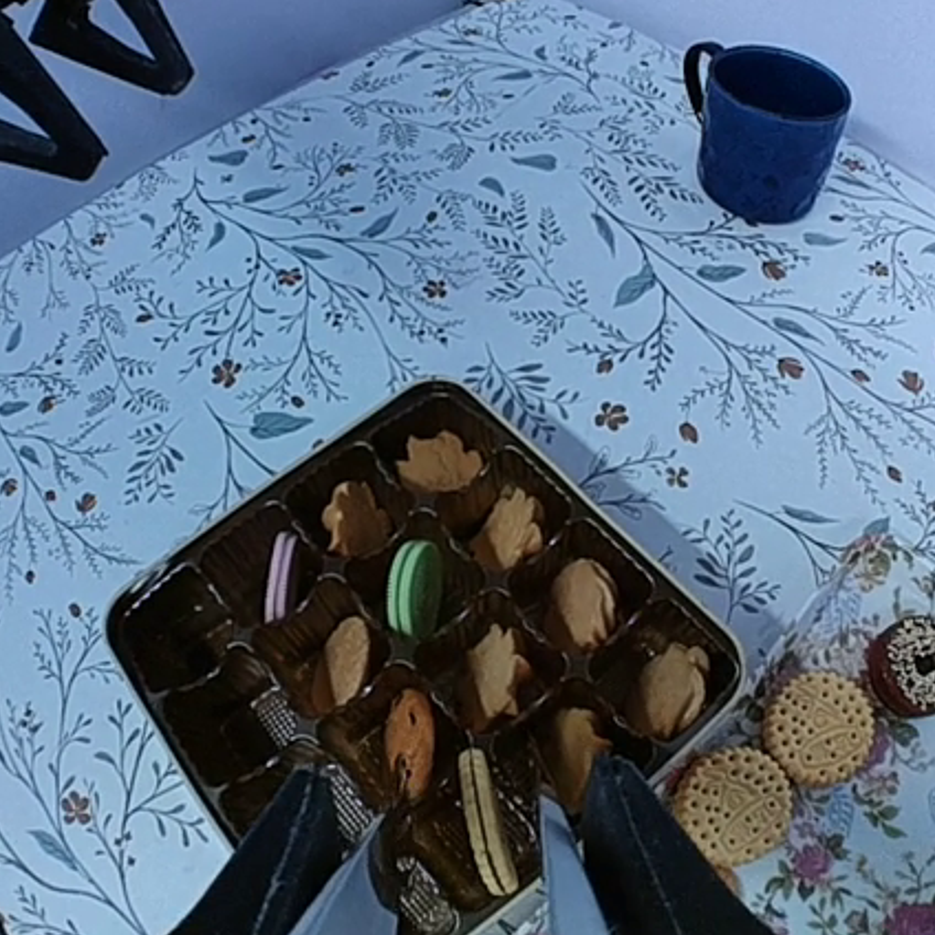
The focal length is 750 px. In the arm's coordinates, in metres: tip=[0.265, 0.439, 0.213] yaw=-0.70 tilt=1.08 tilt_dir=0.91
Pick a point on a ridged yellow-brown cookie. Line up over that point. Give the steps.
Ridged yellow-brown cookie: pixel (819, 724)
Where the gripper would land: (497, 847)
Error right in the image ≈ 0.130 m
Error up in the image ≈ 0.037 m
Image right, in the arm's axes = (cos(yaw), sin(yaw)) = (cos(-0.70), sin(-0.70)) = (0.765, -0.644)
Image up, in the arm's axes = (-sin(yaw), cos(yaw)) = (0.644, 0.765)
Move = error right * image right + error up * image up = 0.130 * (0.765, -0.644) + 0.037 * (0.644, 0.765) = (0.123, -0.055) m
New position = tip + move = (0.265, 0.439) + (0.123, -0.055) = (0.388, 0.384) m
Distance to move = sqrt(0.123^2 + (-0.055)^2) = 0.135 m
Already lined up (within 0.02 m)? 0.135 >= 0.02, so no
